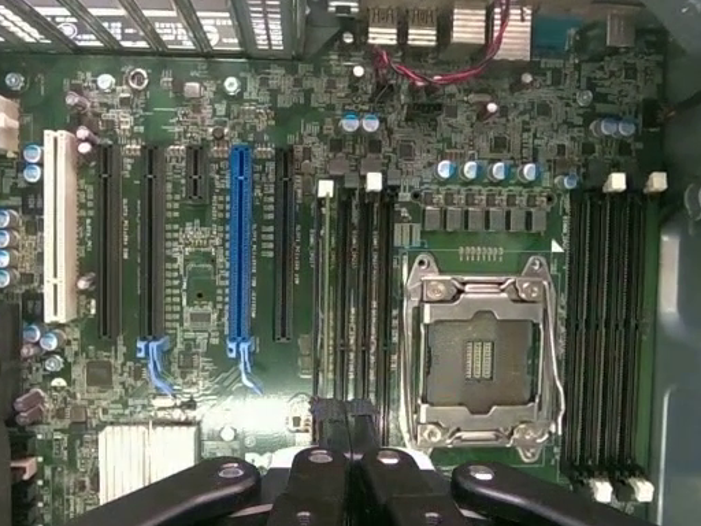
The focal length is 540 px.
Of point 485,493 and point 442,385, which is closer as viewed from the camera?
point 485,493

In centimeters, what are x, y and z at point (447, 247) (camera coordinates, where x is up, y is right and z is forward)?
(0.8, 4.7, 26.7)

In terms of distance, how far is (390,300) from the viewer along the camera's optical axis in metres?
0.265

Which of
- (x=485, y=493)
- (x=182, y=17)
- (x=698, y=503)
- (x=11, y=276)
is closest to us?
(x=485, y=493)

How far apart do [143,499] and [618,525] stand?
0.077m

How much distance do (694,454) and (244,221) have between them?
237 millimetres

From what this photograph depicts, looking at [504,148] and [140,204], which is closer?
[140,204]

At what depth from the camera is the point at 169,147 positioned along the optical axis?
0.820ft

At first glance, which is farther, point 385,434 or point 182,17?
point 385,434

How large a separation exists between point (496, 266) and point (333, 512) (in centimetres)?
20.1

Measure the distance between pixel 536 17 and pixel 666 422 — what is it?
207mm

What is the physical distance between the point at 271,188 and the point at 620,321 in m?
0.185

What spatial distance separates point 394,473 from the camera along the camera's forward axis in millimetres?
106

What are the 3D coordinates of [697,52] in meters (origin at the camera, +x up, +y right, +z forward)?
(0.086, 0.141, 0.223)

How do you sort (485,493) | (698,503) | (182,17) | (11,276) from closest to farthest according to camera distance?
(485,493)
(182,17)
(11,276)
(698,503)

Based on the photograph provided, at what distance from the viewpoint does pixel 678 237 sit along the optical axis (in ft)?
0.894

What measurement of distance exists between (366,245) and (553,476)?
0.498 ft

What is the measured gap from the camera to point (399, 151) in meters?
0.261

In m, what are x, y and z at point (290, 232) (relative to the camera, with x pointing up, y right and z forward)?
(0.015, -0.028, 0.253)

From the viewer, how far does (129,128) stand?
0.247 metres

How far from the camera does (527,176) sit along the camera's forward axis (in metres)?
0.262

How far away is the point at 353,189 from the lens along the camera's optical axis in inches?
9.54

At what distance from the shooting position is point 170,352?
257mm
